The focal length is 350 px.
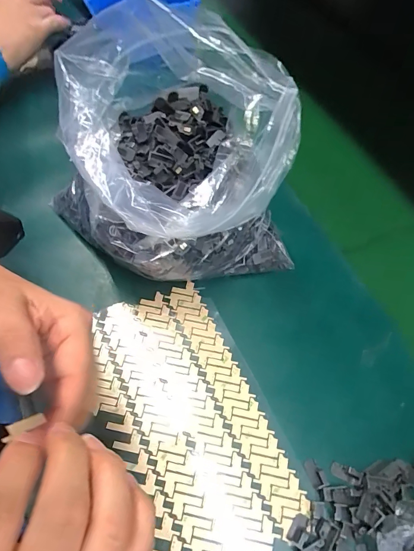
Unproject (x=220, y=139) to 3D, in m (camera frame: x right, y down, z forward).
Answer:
(0.013, -0.118, 0.349)

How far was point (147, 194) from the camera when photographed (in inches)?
11.29

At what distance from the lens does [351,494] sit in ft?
0.79

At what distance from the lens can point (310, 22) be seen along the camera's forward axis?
0.84 metres

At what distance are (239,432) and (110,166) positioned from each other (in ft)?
0.79

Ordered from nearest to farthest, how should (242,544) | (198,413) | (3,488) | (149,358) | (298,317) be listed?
(3,488) → (242,544) → (198,413) → (149,358) → (298,317)

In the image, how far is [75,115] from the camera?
0.30 m

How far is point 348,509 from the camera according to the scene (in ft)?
0.77

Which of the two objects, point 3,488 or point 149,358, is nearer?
point 3,488

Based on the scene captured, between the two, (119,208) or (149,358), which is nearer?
(119,208)

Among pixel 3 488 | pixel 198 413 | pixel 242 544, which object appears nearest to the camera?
pixel 3 488

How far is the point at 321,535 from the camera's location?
227mm

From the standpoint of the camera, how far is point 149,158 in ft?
1.05

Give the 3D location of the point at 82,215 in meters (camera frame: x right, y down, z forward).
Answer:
(-0.123, -0.052, 0.356)

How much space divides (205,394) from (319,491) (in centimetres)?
11.6

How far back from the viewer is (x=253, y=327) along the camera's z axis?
1.109 ft

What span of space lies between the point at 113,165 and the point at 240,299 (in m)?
0.17

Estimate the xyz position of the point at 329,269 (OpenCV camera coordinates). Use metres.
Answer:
(0.130, 0.002, 0.373)

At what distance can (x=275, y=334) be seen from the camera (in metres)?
0.33

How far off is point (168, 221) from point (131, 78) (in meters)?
0.16

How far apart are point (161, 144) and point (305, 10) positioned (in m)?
0.69

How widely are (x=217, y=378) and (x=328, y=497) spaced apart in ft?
0.41

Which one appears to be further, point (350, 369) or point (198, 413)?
point (350, 369)
